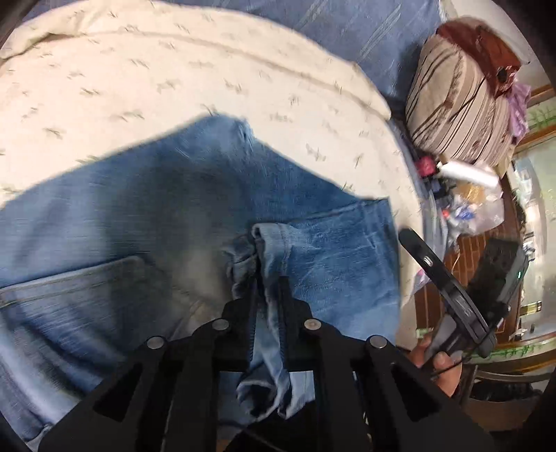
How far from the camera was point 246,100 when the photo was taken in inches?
7.91

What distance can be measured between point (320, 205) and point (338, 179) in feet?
0.24

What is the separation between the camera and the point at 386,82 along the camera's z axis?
0.36 metres

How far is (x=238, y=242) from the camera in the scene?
0.14 m

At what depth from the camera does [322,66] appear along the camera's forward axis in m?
0.28

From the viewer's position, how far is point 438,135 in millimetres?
357

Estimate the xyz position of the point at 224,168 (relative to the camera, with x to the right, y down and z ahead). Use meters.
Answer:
(-0.034, -0.043, 0.147)

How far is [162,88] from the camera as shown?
0.15 metres

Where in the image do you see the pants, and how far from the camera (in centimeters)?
[167,209], 12.3 centimeters

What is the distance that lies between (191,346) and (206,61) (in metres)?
0.27

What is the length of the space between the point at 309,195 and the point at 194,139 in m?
0.11

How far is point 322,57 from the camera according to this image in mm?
282

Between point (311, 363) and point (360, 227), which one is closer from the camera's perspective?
point (311, 363)

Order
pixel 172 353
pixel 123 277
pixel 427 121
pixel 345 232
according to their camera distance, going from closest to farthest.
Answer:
pixel 172 353 < pixel 123 277 < pixel 345 232 < pixel 427 121

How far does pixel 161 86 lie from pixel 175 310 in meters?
0.20

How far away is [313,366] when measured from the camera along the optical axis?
6.7 centimetres

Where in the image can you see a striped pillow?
[459, 111]

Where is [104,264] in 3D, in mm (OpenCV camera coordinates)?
(-98, 21, 97)

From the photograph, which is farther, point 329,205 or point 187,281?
point 329,205
